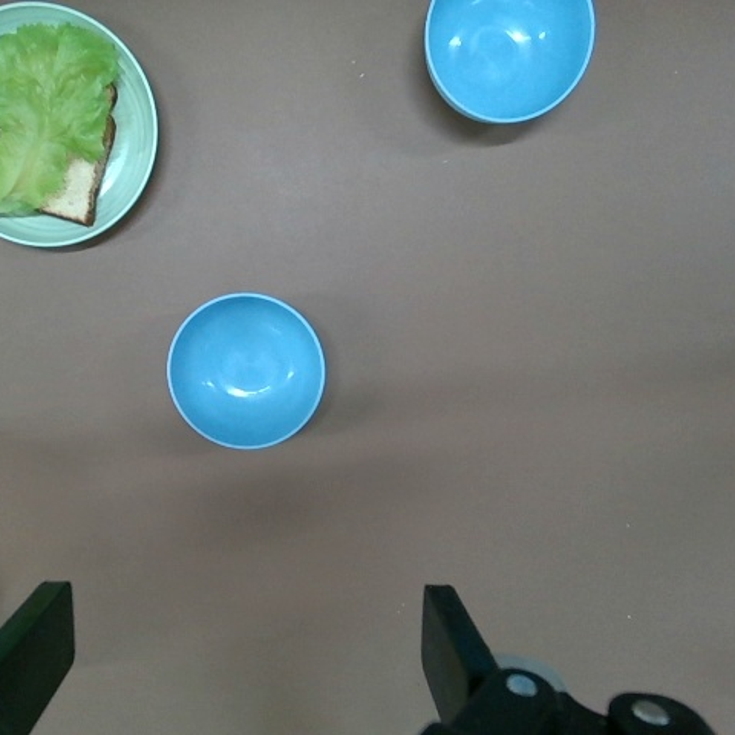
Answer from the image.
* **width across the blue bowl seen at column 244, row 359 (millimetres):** 138
